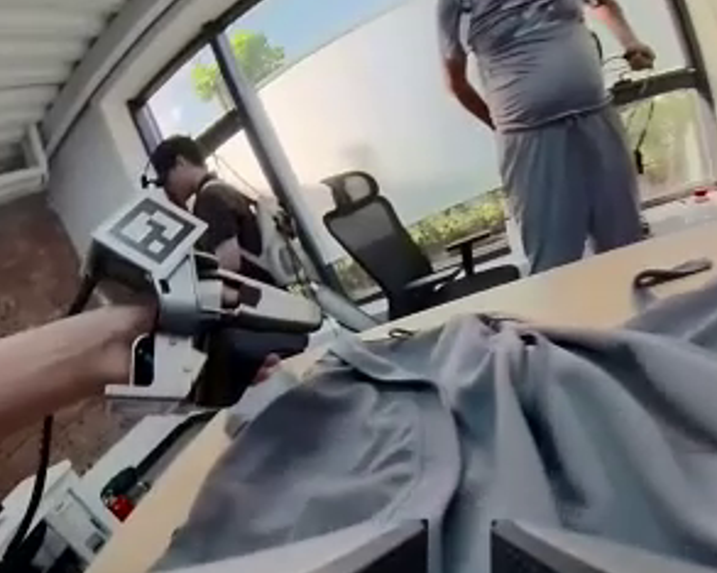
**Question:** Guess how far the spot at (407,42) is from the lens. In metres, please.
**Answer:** About 1.977 m

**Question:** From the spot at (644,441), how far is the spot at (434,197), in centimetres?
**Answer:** About 219.3 cm

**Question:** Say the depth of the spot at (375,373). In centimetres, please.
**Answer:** About 41.0 cm

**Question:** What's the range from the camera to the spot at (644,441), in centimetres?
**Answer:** About 14.5 cm

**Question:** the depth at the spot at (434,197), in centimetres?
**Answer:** About 222.3 cm

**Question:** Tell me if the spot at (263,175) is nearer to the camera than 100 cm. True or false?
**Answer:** False

